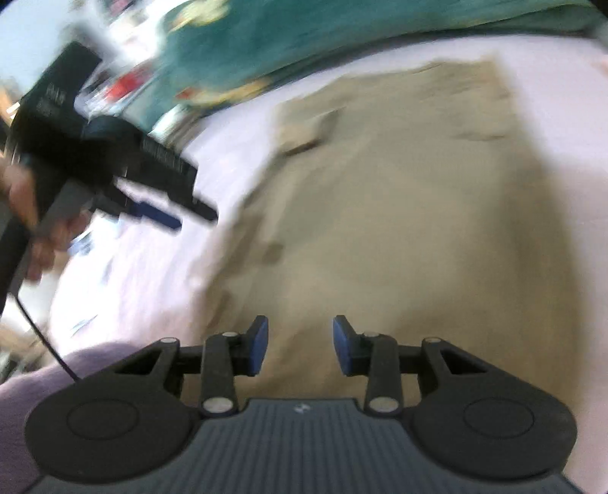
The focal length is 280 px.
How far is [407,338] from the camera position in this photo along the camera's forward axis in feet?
0.689

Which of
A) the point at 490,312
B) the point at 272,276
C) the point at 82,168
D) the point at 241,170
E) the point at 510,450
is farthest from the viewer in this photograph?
the point at 241,170

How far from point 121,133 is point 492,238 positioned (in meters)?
0.306

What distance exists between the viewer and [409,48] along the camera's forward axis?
1.570ft

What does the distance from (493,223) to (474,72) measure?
0.331m

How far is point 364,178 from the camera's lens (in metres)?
0.321

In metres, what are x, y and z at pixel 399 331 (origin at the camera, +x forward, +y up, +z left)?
(0.216, -0.056, -0.073)

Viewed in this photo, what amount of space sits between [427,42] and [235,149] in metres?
0.509

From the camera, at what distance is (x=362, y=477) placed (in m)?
0.037

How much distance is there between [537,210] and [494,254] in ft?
0.239

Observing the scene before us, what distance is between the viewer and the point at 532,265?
0.188 m

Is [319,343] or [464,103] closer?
[319,343]

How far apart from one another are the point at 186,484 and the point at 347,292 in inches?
9.02

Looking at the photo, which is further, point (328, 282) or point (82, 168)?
point (328, 282)

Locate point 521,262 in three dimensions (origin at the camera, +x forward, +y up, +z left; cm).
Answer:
(19.5, 0.0, -18.5)

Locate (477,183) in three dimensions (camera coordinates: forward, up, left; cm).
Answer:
(25.1, 8.3, -17.7)

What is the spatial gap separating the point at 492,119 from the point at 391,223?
0.720 ft

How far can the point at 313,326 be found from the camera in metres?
0.252

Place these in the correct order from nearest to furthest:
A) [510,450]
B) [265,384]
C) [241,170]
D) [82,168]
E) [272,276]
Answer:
[510,450] < [82,168] < [265,384] < [272,276] < [241,170]

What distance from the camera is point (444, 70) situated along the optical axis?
0.377m

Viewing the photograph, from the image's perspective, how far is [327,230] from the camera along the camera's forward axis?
30.4 cm

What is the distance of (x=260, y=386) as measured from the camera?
23.9 cm

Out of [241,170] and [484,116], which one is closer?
[484,116]
